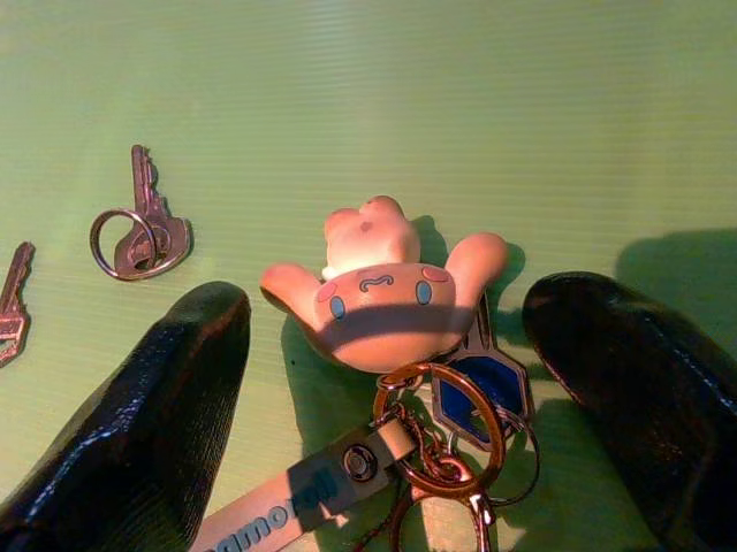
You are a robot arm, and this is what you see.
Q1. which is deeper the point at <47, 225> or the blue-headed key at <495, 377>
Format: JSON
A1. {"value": "point at <47, 225>"}

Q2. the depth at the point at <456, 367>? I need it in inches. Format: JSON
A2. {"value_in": 4.0}

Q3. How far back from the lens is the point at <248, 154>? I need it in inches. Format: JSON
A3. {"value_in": 5.7}

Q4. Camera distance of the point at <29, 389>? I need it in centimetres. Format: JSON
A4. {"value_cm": 14.1}

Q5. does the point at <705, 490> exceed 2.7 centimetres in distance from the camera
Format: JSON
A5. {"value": true}

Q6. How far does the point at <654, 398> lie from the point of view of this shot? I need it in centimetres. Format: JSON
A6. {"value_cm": 6.9}

